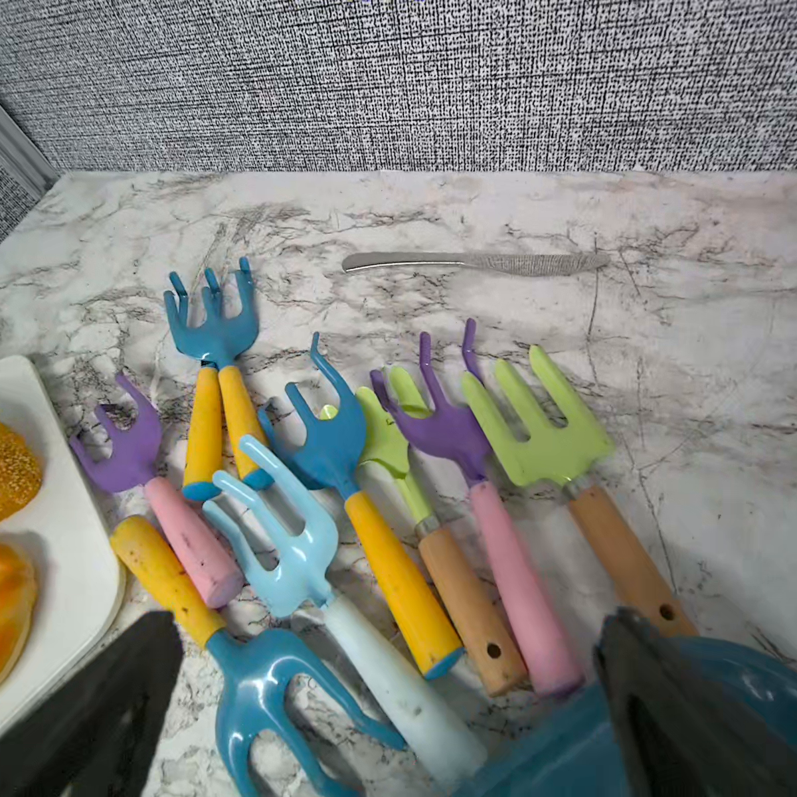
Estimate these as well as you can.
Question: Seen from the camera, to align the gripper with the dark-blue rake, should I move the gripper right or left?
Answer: Left.

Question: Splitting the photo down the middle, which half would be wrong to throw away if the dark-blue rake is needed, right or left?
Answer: Left.

